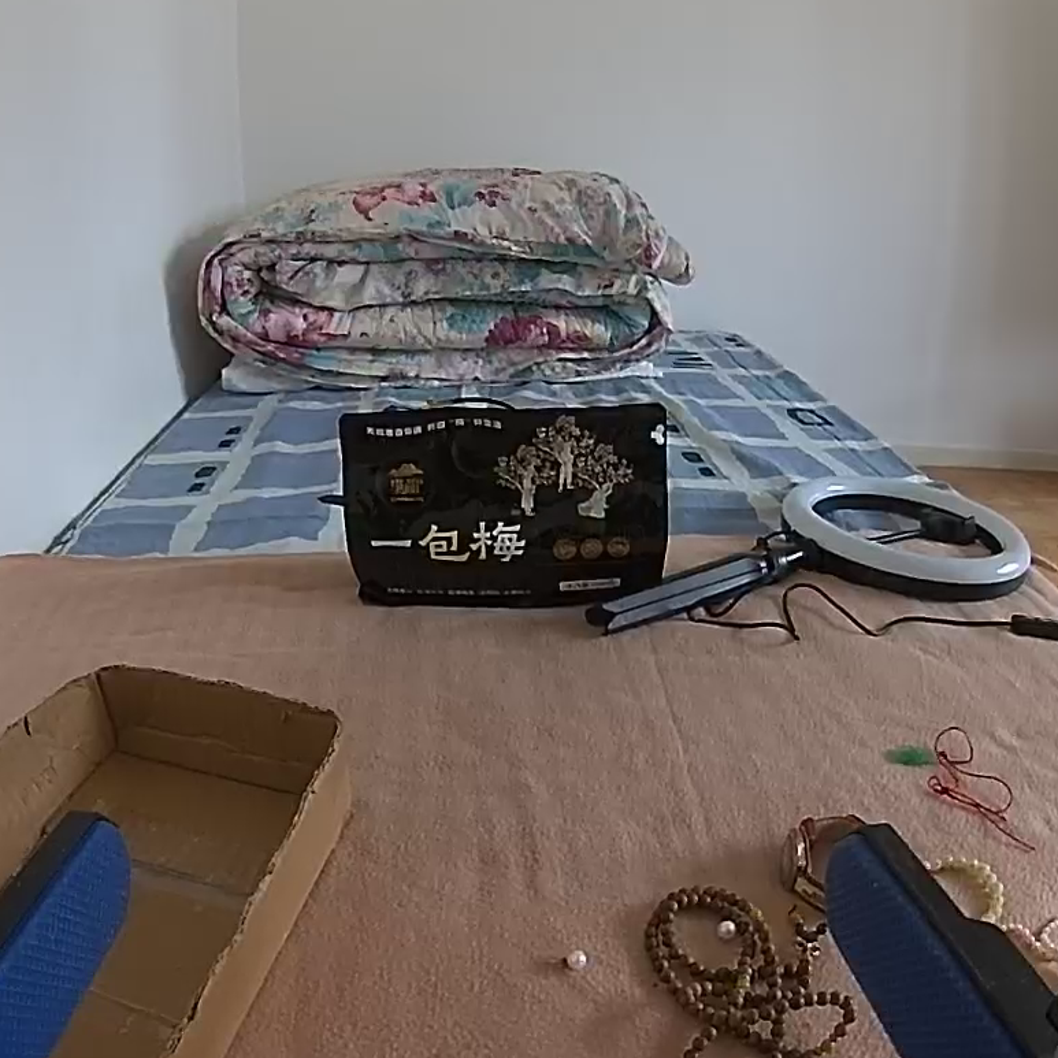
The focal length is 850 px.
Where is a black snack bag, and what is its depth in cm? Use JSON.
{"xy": [508, 509], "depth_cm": 61.4}
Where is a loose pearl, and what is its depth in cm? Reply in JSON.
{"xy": [576, 961], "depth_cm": 34.9}
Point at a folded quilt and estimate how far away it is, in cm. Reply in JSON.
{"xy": [440, 284], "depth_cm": 121.6}
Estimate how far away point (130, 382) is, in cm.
103.9
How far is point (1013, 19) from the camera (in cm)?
135.2
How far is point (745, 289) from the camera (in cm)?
168.1
